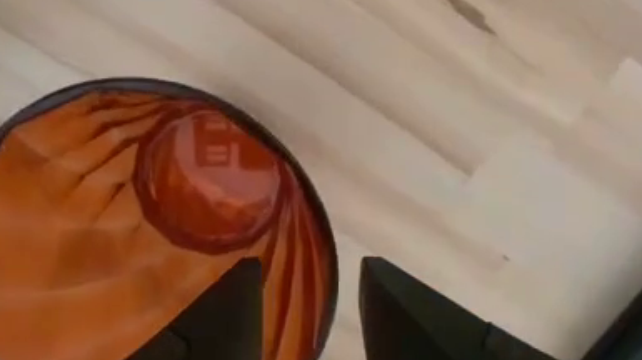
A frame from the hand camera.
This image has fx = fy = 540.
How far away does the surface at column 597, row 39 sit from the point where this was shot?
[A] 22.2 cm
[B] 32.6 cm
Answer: A
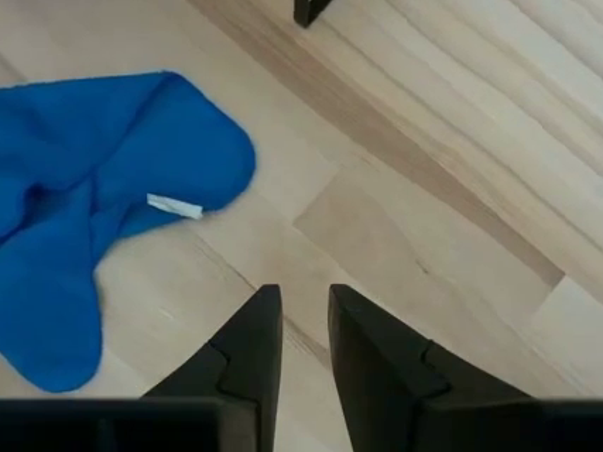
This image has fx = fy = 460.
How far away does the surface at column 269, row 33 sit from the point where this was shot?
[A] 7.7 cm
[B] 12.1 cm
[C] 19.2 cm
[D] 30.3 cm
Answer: D
